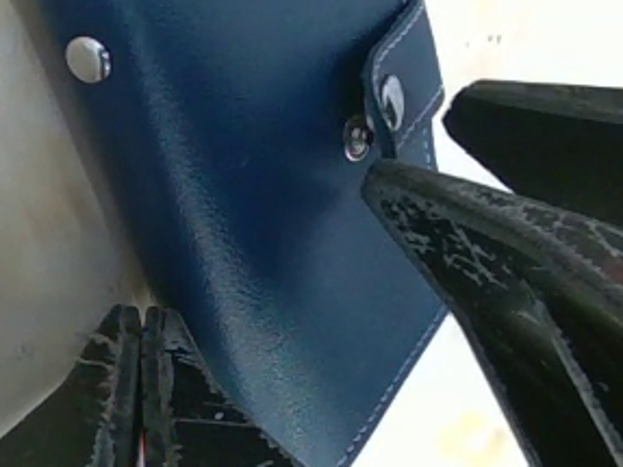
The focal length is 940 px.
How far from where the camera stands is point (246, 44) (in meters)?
0.14

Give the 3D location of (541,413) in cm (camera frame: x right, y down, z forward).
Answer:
(3.4, 2.8, 15.3)

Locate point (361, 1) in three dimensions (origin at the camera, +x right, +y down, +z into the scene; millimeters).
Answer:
(8, -41, 167)

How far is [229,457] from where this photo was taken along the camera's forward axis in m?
0.09

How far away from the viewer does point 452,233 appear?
0.15 metres

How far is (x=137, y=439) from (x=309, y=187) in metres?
0.07

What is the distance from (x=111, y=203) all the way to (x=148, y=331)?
0.03 m

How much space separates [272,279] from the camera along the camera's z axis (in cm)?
15.5

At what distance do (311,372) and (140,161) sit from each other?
5.4 centimetres

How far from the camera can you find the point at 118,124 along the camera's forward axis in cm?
13.1

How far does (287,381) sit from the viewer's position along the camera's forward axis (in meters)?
0.16

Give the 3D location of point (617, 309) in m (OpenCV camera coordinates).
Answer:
(0.035, 0.009, 0.119)

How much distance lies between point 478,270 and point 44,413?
0.07 metres

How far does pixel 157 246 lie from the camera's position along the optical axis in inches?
5.59

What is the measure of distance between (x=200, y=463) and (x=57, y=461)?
0.043 feet

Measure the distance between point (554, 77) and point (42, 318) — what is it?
0.20m

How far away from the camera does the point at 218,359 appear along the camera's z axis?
5.92 inches

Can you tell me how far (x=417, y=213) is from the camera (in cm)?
15.2
